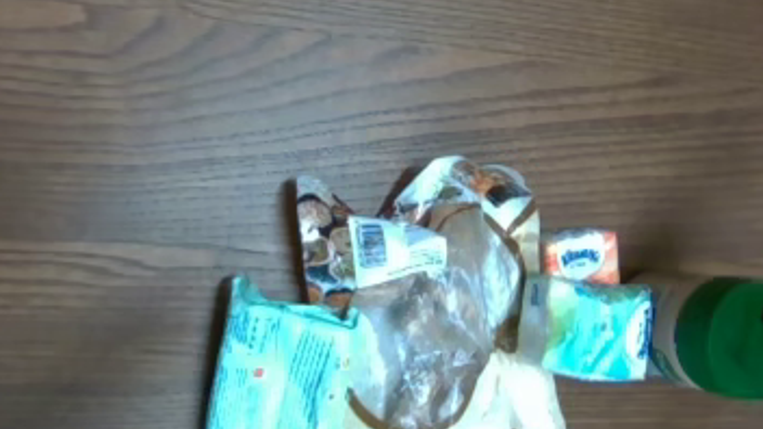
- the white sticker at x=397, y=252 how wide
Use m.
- 0.028 metres wide.
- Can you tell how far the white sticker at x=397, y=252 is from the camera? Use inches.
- That's 14.4 inches.
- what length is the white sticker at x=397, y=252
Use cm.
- I'd say 4.9 centimetres.
